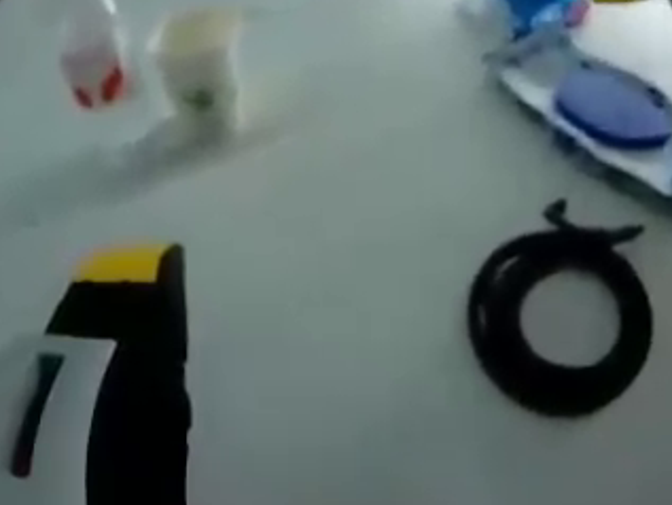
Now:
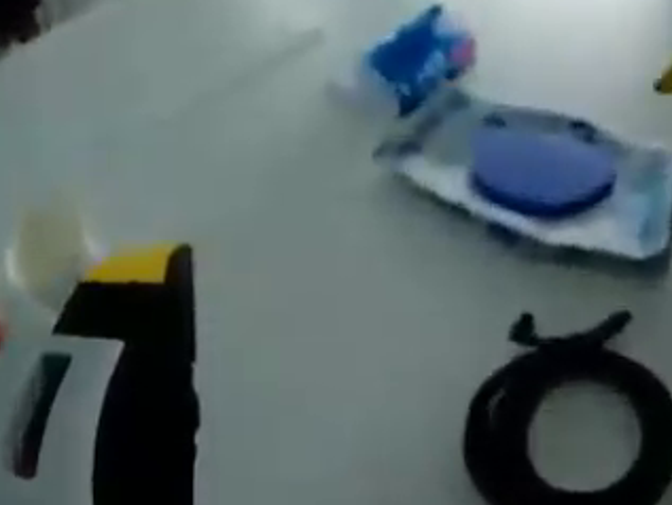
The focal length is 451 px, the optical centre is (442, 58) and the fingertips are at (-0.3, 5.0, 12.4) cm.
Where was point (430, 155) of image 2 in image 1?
[526, 71]
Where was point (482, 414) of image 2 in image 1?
[491, 273]
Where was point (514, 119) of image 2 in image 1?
[601, 69]
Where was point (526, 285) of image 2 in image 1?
[572, 186]
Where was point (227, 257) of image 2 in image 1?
[340, 107]
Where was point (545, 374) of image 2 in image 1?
[557, 255]
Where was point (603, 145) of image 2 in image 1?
[668, 111]
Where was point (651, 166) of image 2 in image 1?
out of view
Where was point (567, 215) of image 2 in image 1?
[620, 147]
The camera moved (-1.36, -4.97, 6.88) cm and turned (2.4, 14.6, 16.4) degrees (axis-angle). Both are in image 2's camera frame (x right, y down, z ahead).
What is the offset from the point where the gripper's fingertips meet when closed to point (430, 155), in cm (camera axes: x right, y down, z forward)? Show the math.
In image 1: (526, 71)
Lens distortion: small
Without the rotation = (526, 71) rotated by (-2.4, -14.6, -16.4) degrees = (415, 82)
Parallax in y = 82 - 155 = -73 px
Pixels from centre = 82 - 58 = 24 px
Depth = (focal length * move down - pixels from centre * move ahead) / parallax = (451 * (-4.97) - 24 * 6.88) / (-73) = (-2241.47 - 165.12) / (-73) = -2406.59 / (-73) = 33.0 cm
Right of the camera = (x - centre x) * depth / focal length = (430 - 442) * 33.0 / 451 = -0.9 cm
Down from the camera = (y - centre y) * depth / focal length = (155 - 58) * 33.0 / 451 = 7.1 cm
Offset = (right, down, depth) - fingertips = (-0.9, 7.1, 33.0) - (-0.3, 5.0, 12.4) = (-0.6, 2.1, 20.6) cm
Would closing now pinch that exact spot? no
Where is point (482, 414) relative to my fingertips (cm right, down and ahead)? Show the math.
In image 1: (491, 273)
Lens distortion: too large to triangulate
Depth ≈ 16.1 cm
Right of the camera ≈ 1.9 cm
Down from the camera ≈ 16.6 cm
Offset = (right, down, depth) - fingertips = (1.9, 16.6, 16.1) - (-0.3, 5.0, 12.4) = (2.2, 11.6, 3.7) cm
Would closing now pinch that exact spot? no
